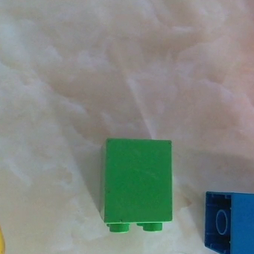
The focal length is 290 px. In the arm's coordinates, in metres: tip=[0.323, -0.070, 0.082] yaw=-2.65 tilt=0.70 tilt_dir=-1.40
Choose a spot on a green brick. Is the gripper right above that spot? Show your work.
Green brick: at (138, 184)
Spot straight below the gripper: (125, 223)
Error right in the picture ≈ 0.005 m
Error up in the picture ≈ 0.018 m
Picture right, in the arm's axes = (cos(yaw), sin(yaw)) = (cos(-2.65), sin(-2.65)) = (-0.882, -0.472)
Picture up, in the arm's axes = (-sin(yaw), cos(yaw)) = (0.472, -0.882)
Move = error right × picture right + error up × picture up = 0.005 × (-0.882, -0.472) + 0.018 × (0.472, -0.882) = (0.004, -0.018) m
New position = tip + move = (0.323, -0.070) + (0.004, -0.018) = (0.327, -0.088) m
Distance to move = √(0.004² + (-0.018)²) = 0.018 m
Lined up (within 0.02 m)? 0.018 < 0.02, so yes
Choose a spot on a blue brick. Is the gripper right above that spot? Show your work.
Blue brick: at (252, 226)
Spot straight below the gripper: (125, 223)
Error right in the picture ≈ 0.062 m
Error up in the picture ≈ -0.003 m
Picture right, in the arm's axes = (cos(yaw), sin(yaw)) = (cos(-2.65), sin(-2.65)) = (-0.882, -0.472)
Picture up, in the arm's axes = (-sin(yaw), cos(yaw)) = (0.472, -0.882)
Move = error right × picture right + error up × picture up = 0.062 × (-0.882, -0.472) + (-0.003) × (0.472, -0.882) = (-0.056, -0.027) m
New position = tip + move = (0.323, -0.070) + (-0.056, -0.027) = (0.267, -0.097) m
Distance to move = √((-0.056)² + (-0.027)²) = 0.062 m
Lined up (within 0.02 m)? 0.062 ≥ 0.02, so no
